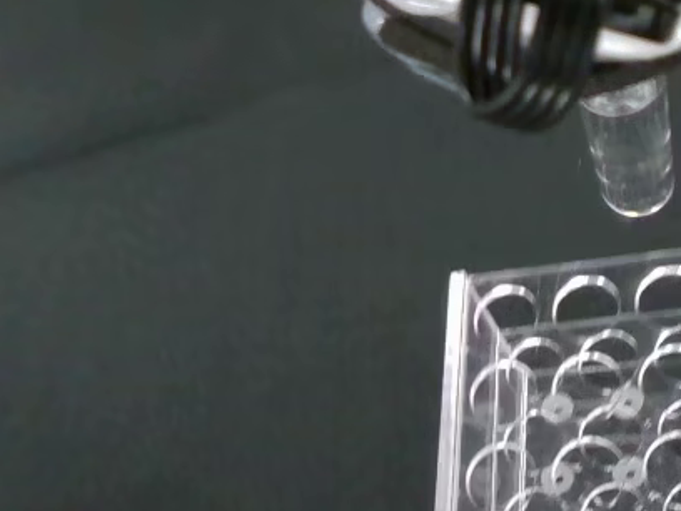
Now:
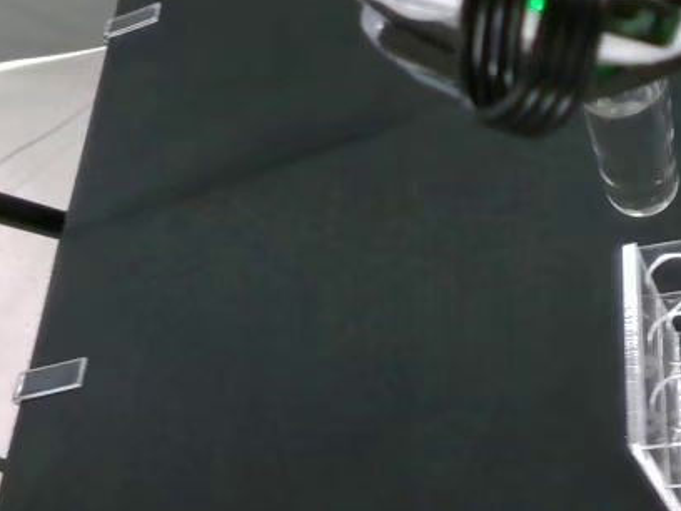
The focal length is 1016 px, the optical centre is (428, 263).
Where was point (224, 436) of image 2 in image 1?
[5, 474]
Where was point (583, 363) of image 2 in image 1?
[420, 403]
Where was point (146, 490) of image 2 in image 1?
out of view
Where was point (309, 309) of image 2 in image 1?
[118, 324]
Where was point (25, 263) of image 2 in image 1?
out of view
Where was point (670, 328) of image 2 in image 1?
[514, 370]
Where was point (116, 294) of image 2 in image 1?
out of view
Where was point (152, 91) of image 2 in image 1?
out of view
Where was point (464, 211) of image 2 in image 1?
[304, 214]
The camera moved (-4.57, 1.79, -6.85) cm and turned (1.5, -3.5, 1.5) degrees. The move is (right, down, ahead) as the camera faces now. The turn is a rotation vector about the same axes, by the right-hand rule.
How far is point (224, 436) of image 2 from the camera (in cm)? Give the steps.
Match in image 1: (5, 474)
Lens distortion: small
Without the rotation = (5, 474) rotated by (-1.5, 3.5, -1.5) degrees = (80, 507)
Parallax in x = 80 - 224 = -144 px
Pixels from centre = 80 - 428 = -348 px
Depth = (focal length × move right - pixels from centre × move ahead) / parallax = (1016 × (-4.57) - (-348) × (-6.85)) / (-144) = (-4643.12 - 2383.8) / (-144) = -7026.92 / (-144) = 48.8 cm
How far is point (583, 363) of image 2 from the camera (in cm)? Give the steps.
Match in image 1: (420, 403)
Lens distortion: small
Without the rotation = (420, 403) rotated by (-1.5, 3.5, -1.5) degrees = (486, 430)
Parallax in x = 486 - 583 = -97 px
Pixels from centre = 486 - 428 = 58 px
Depth = (focal length × move right - pixels from centre × move ahead) / parallax = (1016 × (-4.57) - 58 × (-6.85)) / (-97) = (-4643.12 - (-397.3)) / (-97) = -4245.82 / (-97) = 43.8 cm
